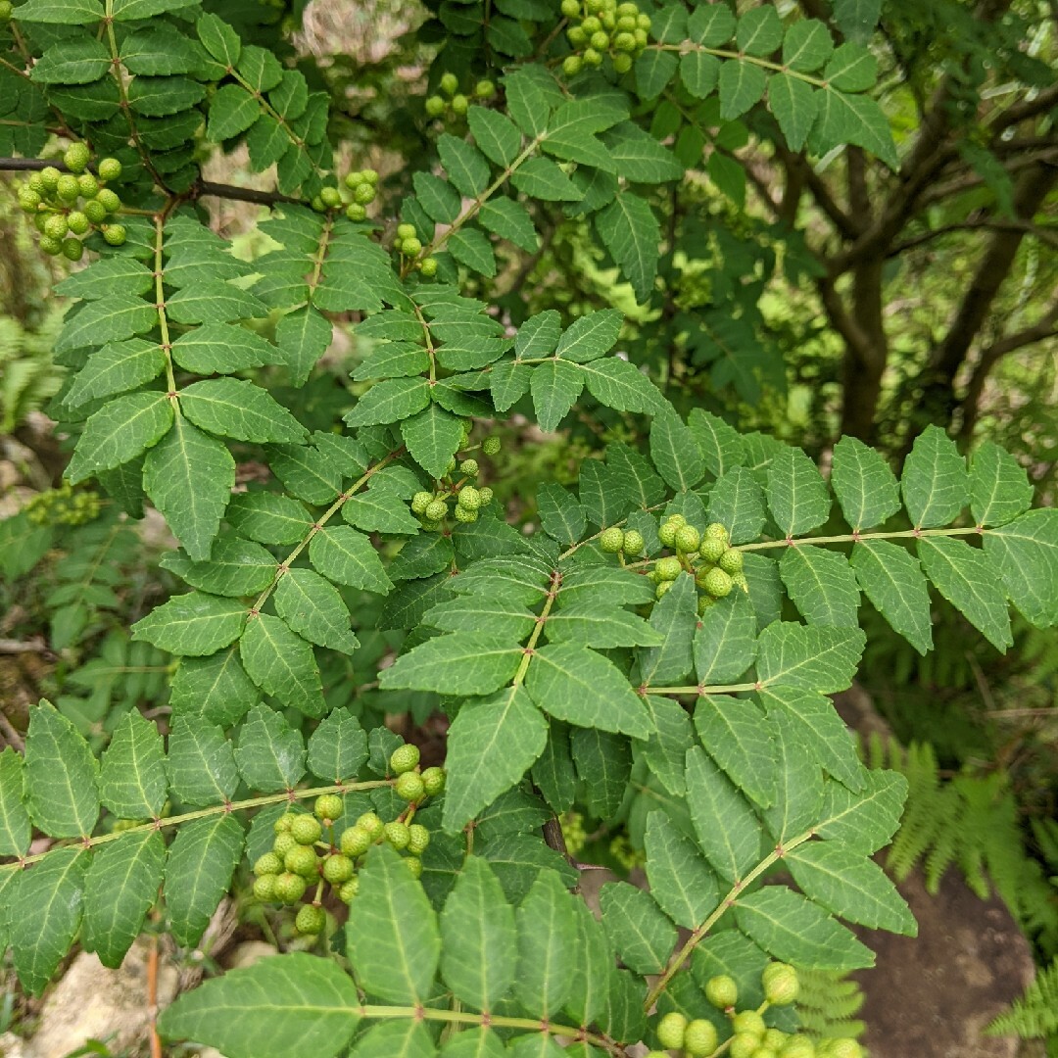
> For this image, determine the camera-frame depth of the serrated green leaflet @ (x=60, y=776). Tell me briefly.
Estimated at 17.1 cm.
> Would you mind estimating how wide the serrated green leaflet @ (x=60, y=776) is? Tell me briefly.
Close to 1.2 cm.
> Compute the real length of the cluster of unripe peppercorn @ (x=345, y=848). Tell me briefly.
It measures roughly 3.4 cm.
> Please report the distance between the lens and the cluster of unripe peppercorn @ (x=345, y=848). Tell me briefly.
It's 15.6 cm away.
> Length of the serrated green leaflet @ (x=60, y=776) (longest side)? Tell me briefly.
Roughly 2.3 cm at its longest.
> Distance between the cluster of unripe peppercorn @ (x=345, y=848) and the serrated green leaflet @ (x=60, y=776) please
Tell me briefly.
5.3 cm
